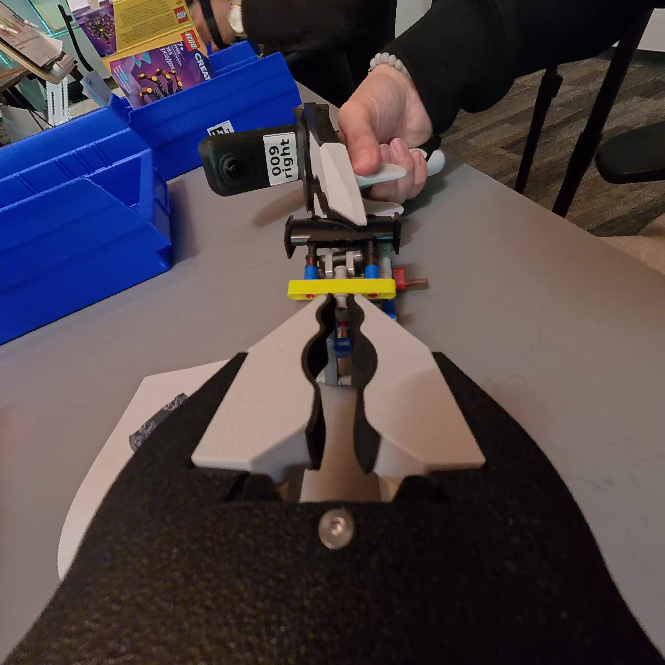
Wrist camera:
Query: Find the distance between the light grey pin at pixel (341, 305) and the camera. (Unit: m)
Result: 0.126 m
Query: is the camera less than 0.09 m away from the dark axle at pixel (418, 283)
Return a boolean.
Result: False
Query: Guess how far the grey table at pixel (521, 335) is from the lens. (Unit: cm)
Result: 17.9 cm
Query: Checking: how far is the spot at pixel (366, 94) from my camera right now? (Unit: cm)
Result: 20.3 cm
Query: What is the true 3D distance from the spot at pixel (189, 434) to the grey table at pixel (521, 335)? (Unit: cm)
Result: 18.6 cm
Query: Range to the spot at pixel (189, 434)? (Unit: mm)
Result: 71 mm
